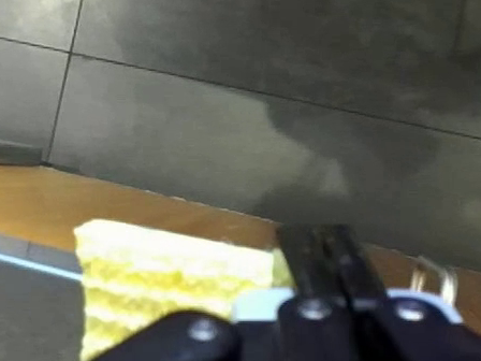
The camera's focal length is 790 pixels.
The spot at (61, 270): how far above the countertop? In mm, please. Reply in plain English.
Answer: Its height is 0 mm.
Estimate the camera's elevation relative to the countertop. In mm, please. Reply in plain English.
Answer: It's 217 mm up.
